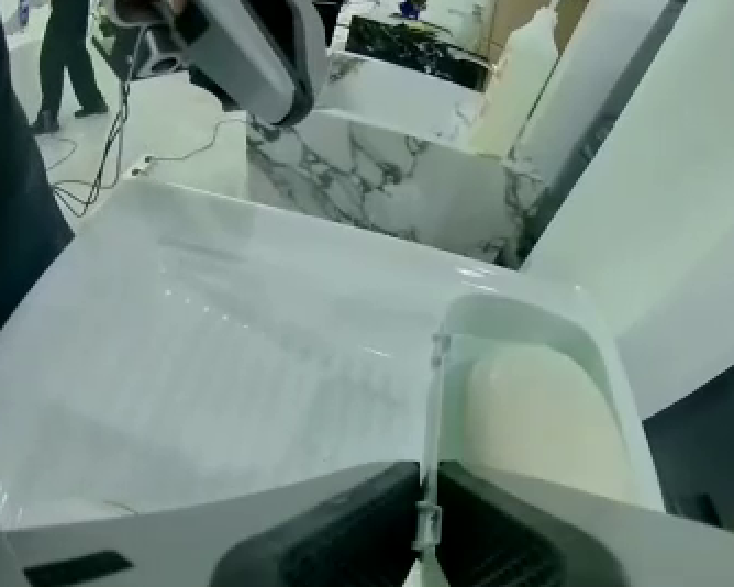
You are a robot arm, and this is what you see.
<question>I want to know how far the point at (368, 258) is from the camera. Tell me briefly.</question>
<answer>Somewhere near 28.3 cm.</answer>
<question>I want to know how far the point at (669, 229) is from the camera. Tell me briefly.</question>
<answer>Somewhere near 20.6 cm.</answer>
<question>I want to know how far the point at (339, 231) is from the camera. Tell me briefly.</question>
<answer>Somewhere near 29.4 cm.</answer>
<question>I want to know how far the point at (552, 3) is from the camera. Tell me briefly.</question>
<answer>Somewhere near 35.8 cm.</answer>
